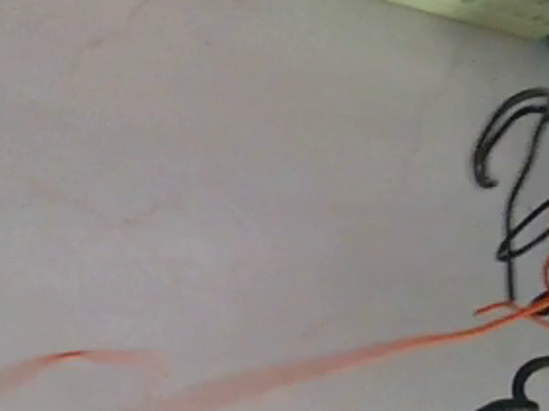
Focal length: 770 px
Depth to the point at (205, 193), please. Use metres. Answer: Estimated at 0.326 m.
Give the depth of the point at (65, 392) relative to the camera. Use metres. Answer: It's about 0.265 m away.
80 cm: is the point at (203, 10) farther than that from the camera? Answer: No
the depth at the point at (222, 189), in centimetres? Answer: The point at (222, 189) sits about 33.2 cm away.
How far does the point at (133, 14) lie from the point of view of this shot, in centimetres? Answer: I'd say 32.9 cm.
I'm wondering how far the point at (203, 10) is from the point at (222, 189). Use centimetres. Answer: Roughly 8.4 cm in a straight line.
